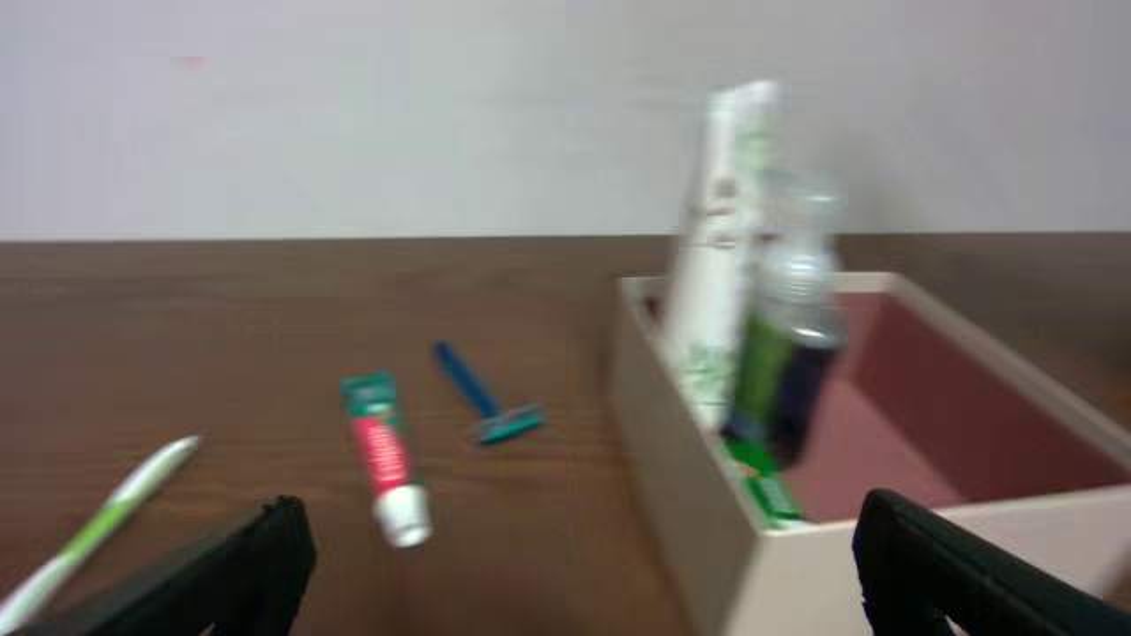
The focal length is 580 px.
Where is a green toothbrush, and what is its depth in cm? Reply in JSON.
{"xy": [60, 567], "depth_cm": 25.5}
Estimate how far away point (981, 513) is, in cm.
21.0
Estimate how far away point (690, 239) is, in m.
0.271
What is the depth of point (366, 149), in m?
0.553
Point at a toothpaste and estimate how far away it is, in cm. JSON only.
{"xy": [366, 389], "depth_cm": 36.9}
